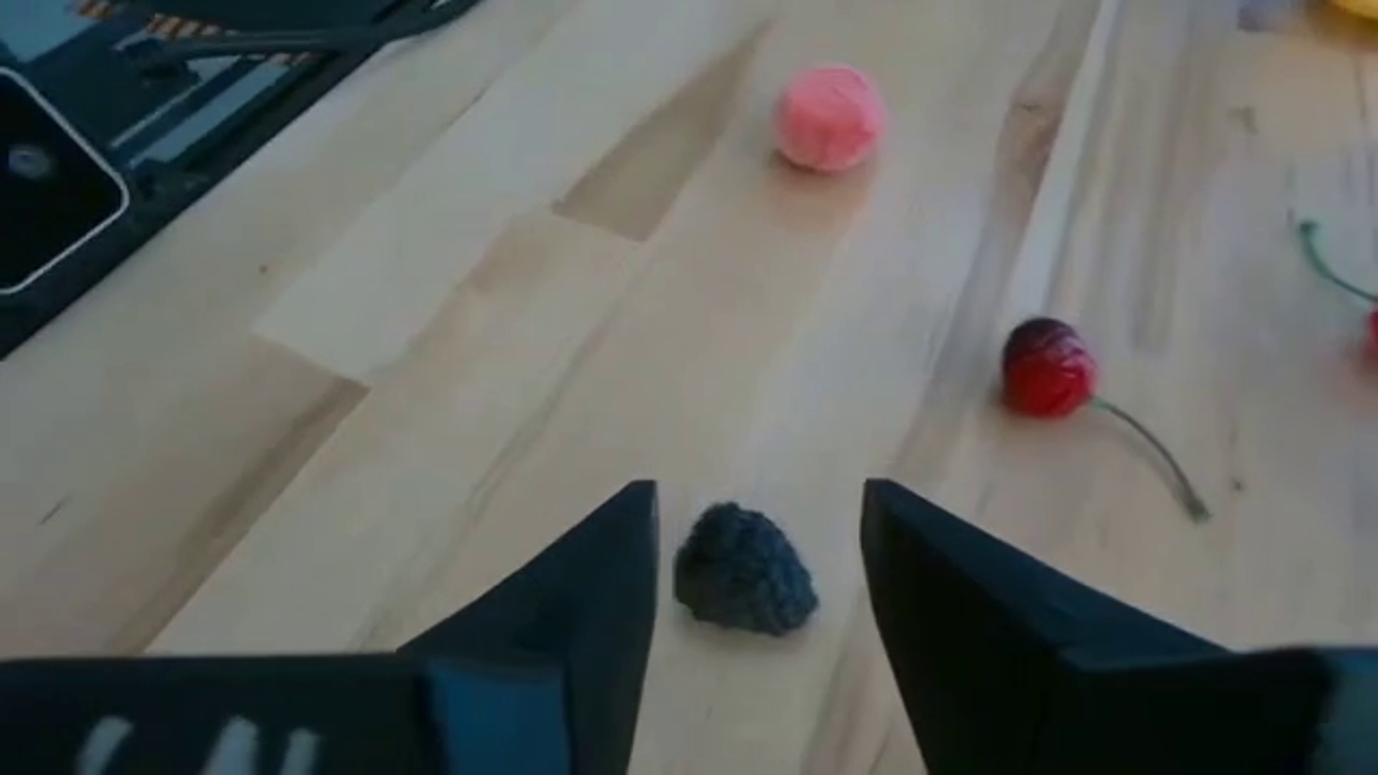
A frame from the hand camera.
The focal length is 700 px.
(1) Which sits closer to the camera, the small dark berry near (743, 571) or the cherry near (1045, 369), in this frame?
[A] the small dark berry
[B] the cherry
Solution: A
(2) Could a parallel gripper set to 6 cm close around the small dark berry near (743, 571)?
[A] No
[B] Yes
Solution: B
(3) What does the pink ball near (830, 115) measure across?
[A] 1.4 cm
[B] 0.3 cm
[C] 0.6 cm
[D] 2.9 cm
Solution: D
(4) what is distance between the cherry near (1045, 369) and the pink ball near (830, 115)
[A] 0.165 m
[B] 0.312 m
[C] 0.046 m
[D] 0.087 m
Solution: D
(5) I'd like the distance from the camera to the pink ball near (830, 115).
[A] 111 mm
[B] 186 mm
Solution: B
